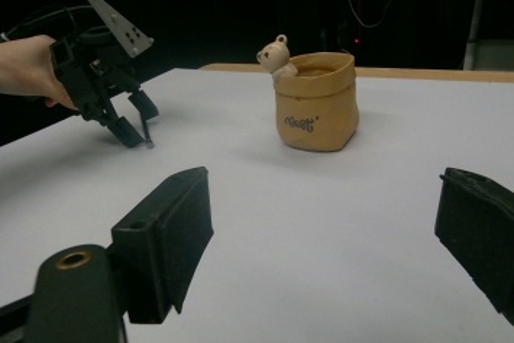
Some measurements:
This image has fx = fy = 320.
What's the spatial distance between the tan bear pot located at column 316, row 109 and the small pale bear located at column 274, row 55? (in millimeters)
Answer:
Around 59 mm.
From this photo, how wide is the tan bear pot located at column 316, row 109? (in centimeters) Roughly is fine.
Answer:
I'd say 7 cm.
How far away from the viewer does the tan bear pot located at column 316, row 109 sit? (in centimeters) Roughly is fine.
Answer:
Depth: 28 cm.
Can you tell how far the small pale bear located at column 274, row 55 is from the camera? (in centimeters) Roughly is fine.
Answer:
Somewhere near 27 cm.
